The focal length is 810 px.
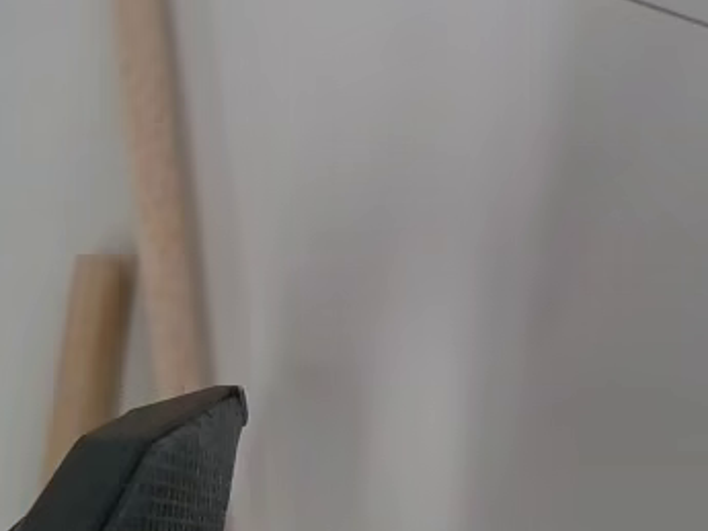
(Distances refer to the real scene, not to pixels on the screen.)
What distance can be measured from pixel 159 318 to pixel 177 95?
39mm

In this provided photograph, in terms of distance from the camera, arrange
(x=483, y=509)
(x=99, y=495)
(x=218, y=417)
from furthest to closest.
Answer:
(x=483, y=509) → (x=218, y=417) → (x=99, y=495)

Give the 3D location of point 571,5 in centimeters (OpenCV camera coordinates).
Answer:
(4.0, -4.8, 15.2)

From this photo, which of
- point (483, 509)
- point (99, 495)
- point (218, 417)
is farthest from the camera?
point (483, 509)

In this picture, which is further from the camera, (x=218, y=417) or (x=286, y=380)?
(x=286, y=380)

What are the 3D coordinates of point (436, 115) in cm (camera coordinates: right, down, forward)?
(1.5, -2.6, 14.4)

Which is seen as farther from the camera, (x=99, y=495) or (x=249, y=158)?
(x=249, y=158)

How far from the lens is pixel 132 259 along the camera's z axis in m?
0.136

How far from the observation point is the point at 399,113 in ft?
0.473

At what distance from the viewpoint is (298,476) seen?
0.410 feet

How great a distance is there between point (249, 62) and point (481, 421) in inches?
2.88

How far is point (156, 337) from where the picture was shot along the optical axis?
0.431 ft

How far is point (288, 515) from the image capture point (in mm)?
123

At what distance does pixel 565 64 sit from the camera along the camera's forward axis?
148mm

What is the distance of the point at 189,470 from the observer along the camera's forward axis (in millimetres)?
84

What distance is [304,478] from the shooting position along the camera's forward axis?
12.5 centimetres

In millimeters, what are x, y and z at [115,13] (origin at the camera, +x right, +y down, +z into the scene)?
(-40, -43, 150)

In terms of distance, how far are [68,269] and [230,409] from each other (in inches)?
1.98

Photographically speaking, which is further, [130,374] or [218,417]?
[130,374]

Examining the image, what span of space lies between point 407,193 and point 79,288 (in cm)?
5.5

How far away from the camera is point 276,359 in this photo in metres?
0.130

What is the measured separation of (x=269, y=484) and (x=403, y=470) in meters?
0.021

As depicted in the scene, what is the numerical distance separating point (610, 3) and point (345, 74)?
52 millimetres
